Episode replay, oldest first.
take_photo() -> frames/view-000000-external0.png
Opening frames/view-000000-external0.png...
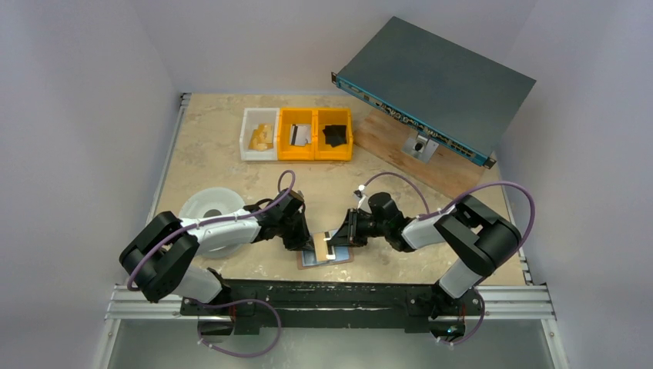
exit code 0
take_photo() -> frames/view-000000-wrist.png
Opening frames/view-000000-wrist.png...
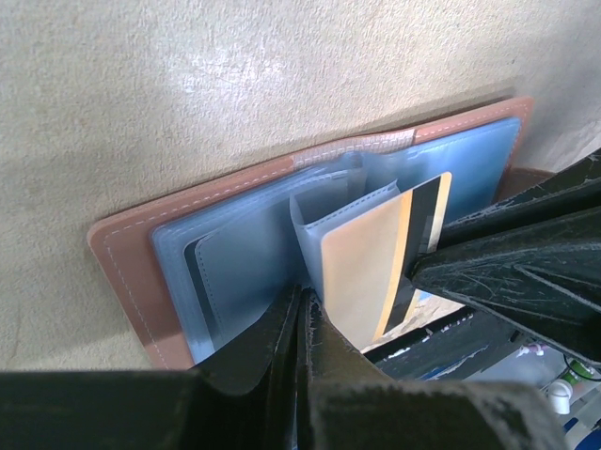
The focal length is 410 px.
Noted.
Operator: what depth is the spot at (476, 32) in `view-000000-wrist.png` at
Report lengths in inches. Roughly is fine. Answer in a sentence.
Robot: In camera coordinates, the spot at (476, 32) in `view-000000-wrist.png` has a depth of 5 inches.
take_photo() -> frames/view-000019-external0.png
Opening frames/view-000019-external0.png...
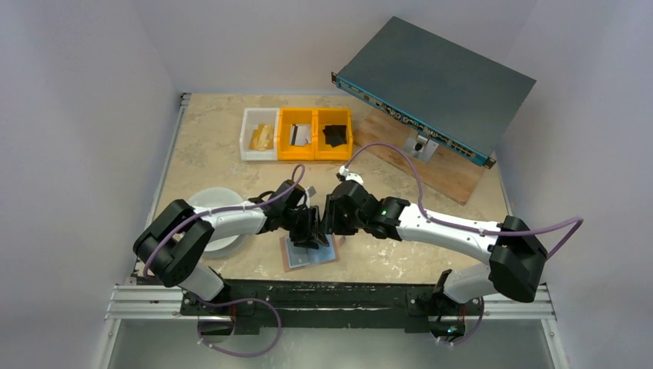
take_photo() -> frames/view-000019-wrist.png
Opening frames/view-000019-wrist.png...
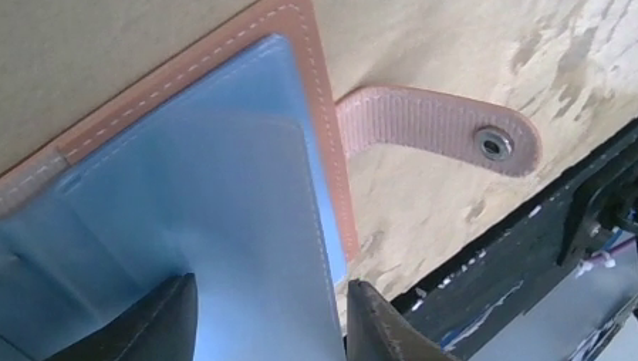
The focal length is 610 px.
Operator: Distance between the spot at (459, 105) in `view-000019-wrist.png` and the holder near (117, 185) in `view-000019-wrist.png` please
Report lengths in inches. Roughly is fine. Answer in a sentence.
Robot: The vector from the spot at (459, 105) in `view-000019-wrist.png` to the holder near (117, 185) in `view-000019-wrist.png` has a length of 3 inches.
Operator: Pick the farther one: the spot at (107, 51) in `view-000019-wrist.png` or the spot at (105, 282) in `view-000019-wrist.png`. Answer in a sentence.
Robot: Of the two, the spot at (107, 51) in `view-000019-wrist.png` and the spot at (105, 282) in `view-000019-wrist.png`, the farther is the spot at (105, 282) in `view-000019-wrist.png`.
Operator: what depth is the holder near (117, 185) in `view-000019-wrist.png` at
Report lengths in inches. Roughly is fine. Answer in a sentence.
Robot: Measured from the camera, the holder near (117, 185) in `view-000019-wrist.png` is 5 inches away.
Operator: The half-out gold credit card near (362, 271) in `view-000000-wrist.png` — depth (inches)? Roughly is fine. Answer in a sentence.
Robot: Measured from the camera, the half-out gold credit card near (362, 271) in `view-000000-wrist.png` is 5 inches away.
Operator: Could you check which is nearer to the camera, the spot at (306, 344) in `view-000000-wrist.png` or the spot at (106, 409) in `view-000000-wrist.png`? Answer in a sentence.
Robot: Of the spot at (106, 409) in `view-000000-wrist.png` and the spot at (306, 344) in `view-000000-wrist.png`, the one nearer the lens is the spot at (106, 409) in `view-000000-wrist.png`.
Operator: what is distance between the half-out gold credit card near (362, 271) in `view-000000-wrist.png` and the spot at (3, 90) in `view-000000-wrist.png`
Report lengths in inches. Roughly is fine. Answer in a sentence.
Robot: The distance of the half-out gold credit card near (362, 271) in `view-000000-wrist.png` from the spot at (3, 90) in `view-000000-wrist.png` is about 4 inches.
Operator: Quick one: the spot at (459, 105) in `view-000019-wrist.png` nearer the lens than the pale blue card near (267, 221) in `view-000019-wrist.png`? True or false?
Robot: False
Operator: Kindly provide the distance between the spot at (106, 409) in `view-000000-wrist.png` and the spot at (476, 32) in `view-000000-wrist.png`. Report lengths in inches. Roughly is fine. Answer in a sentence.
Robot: From the spot at (106, 409) in `view-000000-wrist.png` to the spot at (476, 32) in `view-000000-wrist.png` it is 6 inches.
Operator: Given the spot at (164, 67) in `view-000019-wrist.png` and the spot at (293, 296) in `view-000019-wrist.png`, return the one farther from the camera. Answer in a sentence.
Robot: Comparing how far the spot at (164, 67) in `view-000019-wrist.png` and the spot at (293, 296) in `view-000019-wrist.png` are from the camera, the farther is the spot at (293, 296) in `view-000019-wrist.png`.
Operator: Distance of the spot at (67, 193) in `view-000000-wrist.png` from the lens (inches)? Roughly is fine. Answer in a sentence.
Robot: The spot at (67, 193) in `view-000000-wrist.png` has a depth from the camera of 4 inches.
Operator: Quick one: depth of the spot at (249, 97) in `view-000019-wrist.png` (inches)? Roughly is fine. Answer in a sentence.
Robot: The estimated depth of the spot at (249, 97) in `view-000019-wrist.png` from the camera is 5 inches.
